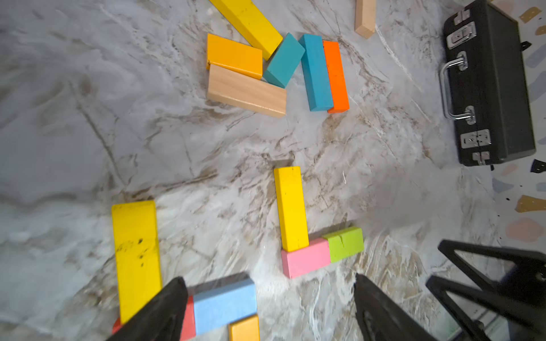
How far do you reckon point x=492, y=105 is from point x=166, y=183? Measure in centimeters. approx. 56.1 cm
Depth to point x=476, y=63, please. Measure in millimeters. approx. 369 mm
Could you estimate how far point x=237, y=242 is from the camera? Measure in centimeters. approx. 20.7 cm
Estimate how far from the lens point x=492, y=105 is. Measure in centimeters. approx. 35.9 cm
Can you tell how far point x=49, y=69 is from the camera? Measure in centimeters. approx. 15.4 cm
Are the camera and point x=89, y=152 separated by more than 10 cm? yes
